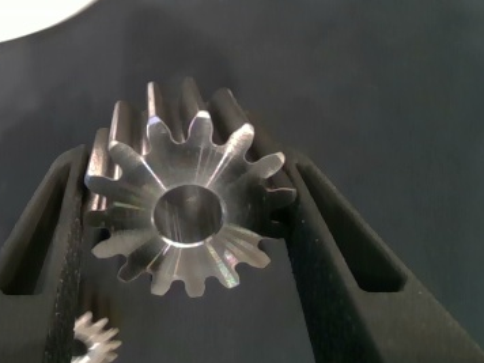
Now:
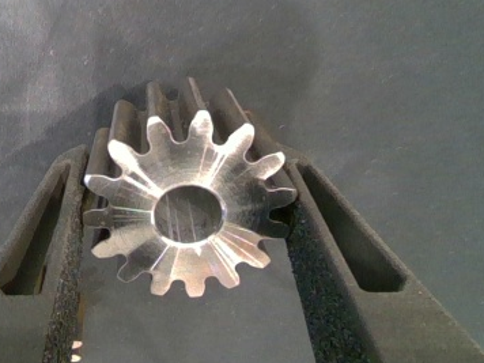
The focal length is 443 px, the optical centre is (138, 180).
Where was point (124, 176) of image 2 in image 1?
moved
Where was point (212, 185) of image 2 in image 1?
moved
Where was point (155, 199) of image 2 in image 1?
moved
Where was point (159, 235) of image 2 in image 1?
moved
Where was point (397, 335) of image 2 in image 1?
on the gripper
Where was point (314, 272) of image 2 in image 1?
on the gripper
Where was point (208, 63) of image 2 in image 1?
hidden
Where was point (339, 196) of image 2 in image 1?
on the gripper
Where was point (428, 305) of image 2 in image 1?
on the gripper
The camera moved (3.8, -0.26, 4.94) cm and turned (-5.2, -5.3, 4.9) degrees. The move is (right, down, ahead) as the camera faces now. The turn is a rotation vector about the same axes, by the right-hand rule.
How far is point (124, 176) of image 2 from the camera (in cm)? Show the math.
Same point in image 1: it moved, so can't triangulate
Depth by eye ≈ 9.9 cm
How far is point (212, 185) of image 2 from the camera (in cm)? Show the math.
Same point in image 1: it moved, so can't triangulate
Depth by eye ≈ 9.8 cm
